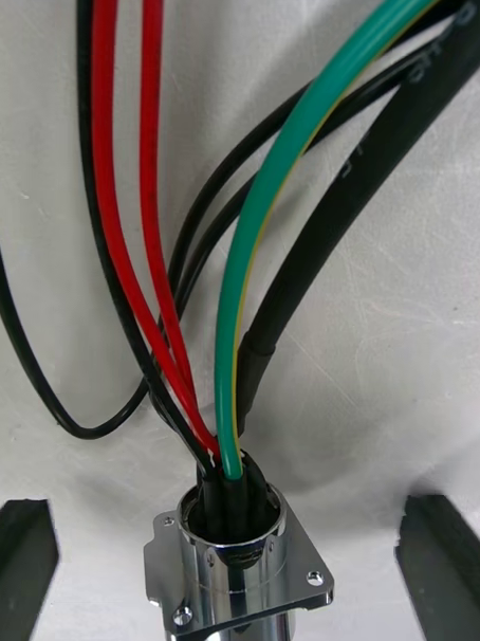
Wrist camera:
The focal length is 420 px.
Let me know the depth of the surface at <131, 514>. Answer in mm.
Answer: Looks like 110mm.
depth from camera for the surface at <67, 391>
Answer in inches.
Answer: Approximately 3.5in.
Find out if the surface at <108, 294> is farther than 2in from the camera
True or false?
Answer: true
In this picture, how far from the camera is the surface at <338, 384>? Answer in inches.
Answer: Approximately 3.0in.
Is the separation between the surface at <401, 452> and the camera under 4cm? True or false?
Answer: false
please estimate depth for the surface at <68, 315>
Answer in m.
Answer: Somewhere near 0.077m.
